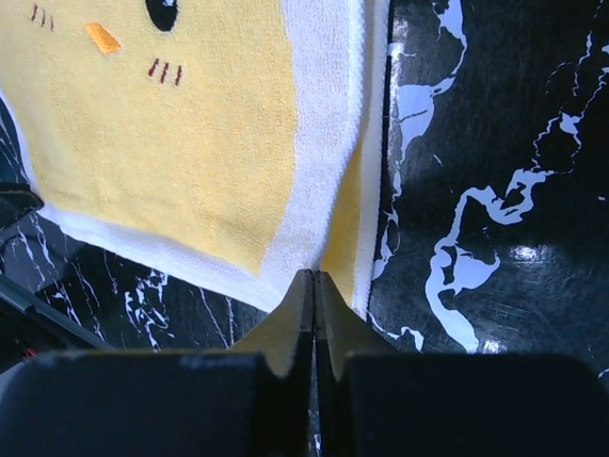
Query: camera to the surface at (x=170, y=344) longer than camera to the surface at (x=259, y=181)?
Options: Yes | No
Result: Yes
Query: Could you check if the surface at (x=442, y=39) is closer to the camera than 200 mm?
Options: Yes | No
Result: Yes
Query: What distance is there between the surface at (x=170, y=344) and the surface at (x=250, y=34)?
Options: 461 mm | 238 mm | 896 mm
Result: 238 mm
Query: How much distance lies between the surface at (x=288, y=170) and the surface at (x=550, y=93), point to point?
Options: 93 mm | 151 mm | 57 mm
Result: 93 mm
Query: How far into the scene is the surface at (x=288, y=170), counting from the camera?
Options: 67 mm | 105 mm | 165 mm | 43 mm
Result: 165 mm
